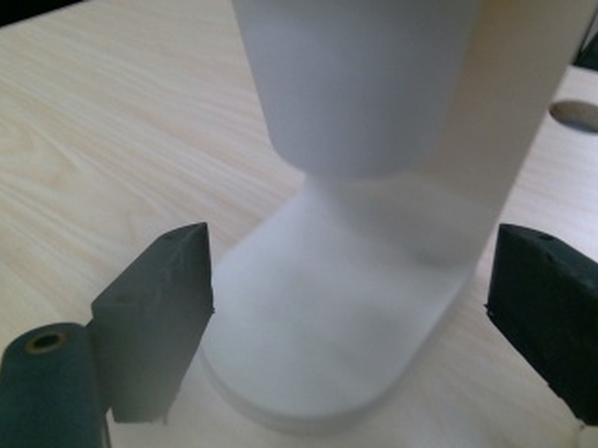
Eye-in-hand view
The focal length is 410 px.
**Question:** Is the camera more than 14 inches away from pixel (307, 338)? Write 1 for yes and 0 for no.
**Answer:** 0

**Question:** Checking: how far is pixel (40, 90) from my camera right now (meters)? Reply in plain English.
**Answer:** Seen from the camera, pixel (40, 90) lies at a depth of 0.376 meters.

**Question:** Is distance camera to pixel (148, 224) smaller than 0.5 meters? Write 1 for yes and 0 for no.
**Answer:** 1

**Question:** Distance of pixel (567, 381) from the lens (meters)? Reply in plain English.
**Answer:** From where the picture was taken, pixel (567, 381) is about 0.072 meters away.

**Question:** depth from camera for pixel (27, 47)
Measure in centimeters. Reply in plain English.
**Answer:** Measured from the camera, pixel (27, 47) is 45.1 centimeters away.

